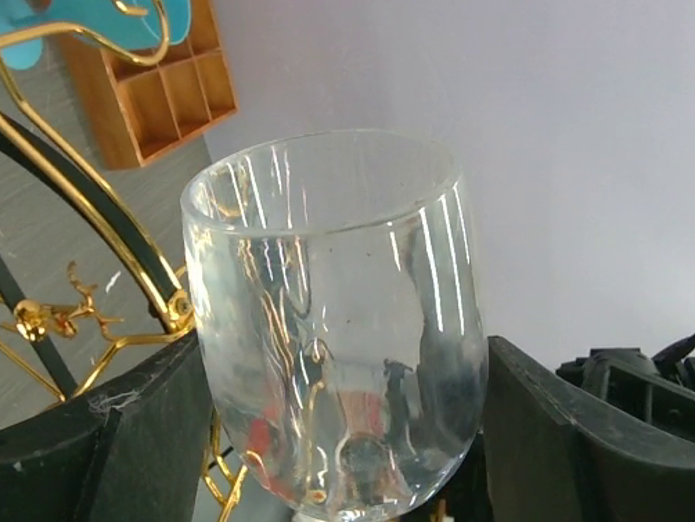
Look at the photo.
Query: Who is nearer to the camera, point x=573, y=521 or point x=411, y=465?
[a] point x=573, y=521
[b] point x=411, y=465
Result: a
Query: Who's farther from the camera here, point x=152, y=477 or point x=345, y=209?
[a] point x=152, y=477
[b] point x=345, y=209
Result: b
Query: Identify the one closer to the camera: point x=561, y=259 or point x=303, y=477.
[a] point x=561, y=259
[b] point x=303, y=477
Result: b
Query: From where this photo was taken, how far away is point x=663, y=308?
[a] 65 in
[b] 33 in
Result: b
